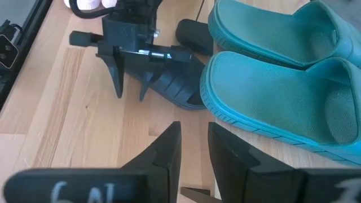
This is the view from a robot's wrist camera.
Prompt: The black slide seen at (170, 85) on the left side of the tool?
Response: yes

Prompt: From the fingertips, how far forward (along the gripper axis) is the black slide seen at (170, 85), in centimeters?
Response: 21.0 cm in the pointing direction.

